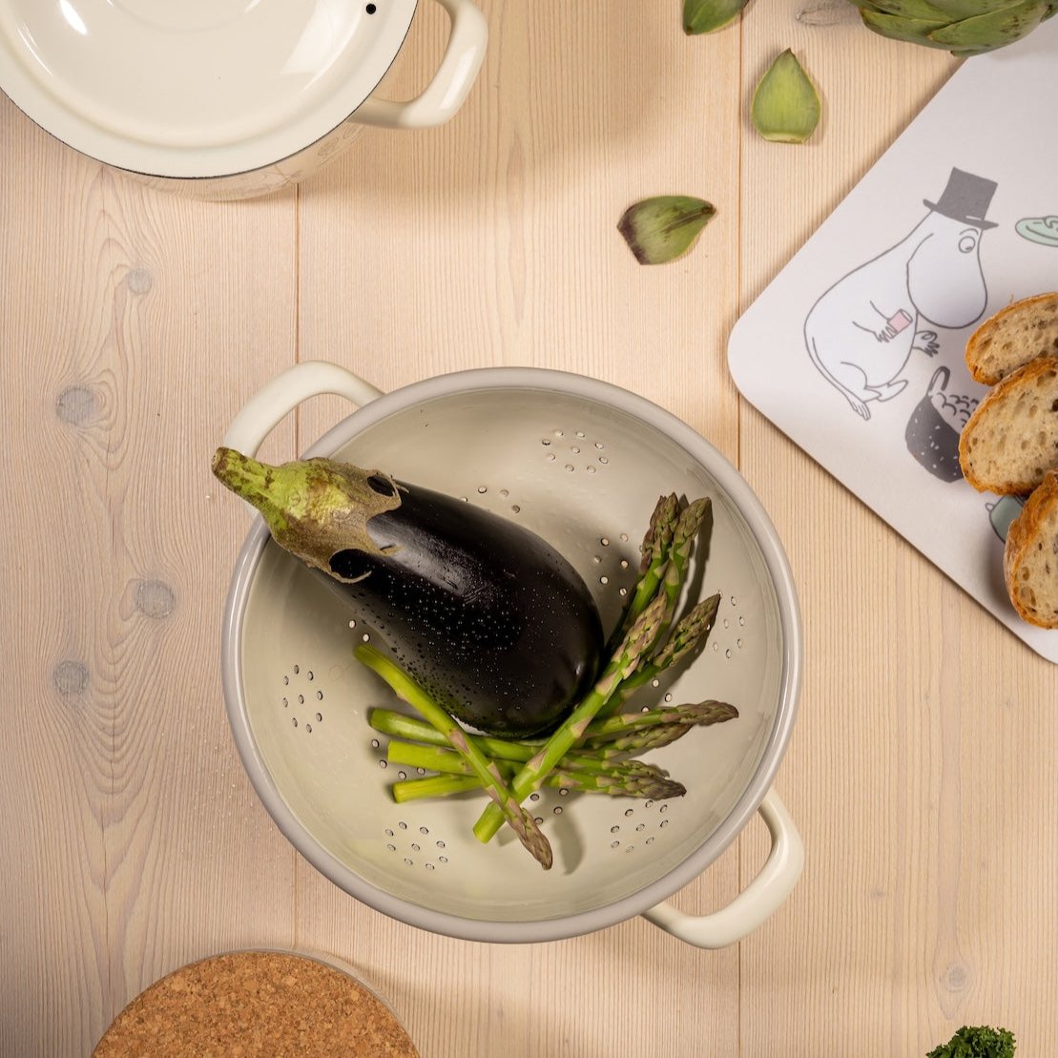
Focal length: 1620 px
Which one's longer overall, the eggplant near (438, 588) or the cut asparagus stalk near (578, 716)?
the eggplant
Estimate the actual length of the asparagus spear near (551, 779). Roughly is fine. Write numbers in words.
one hundred twenty-five millimetres
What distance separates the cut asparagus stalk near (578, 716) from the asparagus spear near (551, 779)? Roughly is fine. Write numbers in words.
thirty-five millimetres
